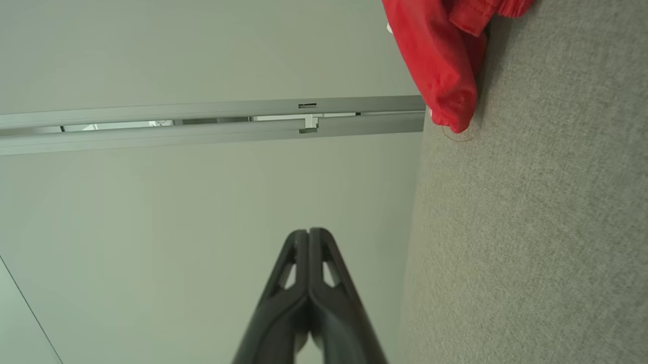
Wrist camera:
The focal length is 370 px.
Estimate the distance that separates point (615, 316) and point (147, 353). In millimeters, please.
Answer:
approx. 652 mm
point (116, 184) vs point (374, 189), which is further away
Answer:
point (374, 189)
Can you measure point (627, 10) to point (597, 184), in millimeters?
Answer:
approx. 65 mm
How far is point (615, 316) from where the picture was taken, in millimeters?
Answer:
approx. 151 mm
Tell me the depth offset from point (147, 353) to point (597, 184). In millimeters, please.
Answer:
approx. -436 mm
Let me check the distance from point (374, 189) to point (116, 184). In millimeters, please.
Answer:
approx. 356 mm
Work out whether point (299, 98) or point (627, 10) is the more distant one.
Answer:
point (299, 98)
